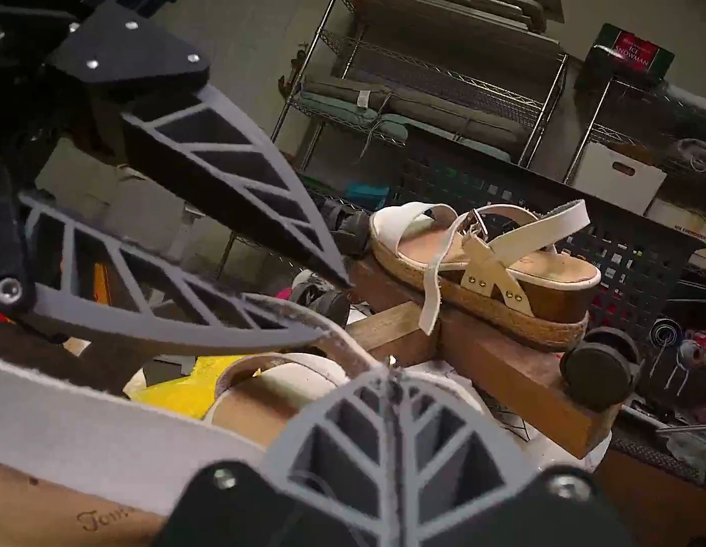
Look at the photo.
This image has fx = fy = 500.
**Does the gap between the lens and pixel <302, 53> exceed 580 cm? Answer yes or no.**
no

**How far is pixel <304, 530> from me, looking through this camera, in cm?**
6.4 cm

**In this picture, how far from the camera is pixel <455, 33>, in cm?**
229.0 cm

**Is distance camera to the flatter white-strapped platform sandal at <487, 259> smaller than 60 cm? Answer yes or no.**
yes

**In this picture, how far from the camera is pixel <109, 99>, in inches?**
4.4 in

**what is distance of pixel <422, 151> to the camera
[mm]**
797 mm

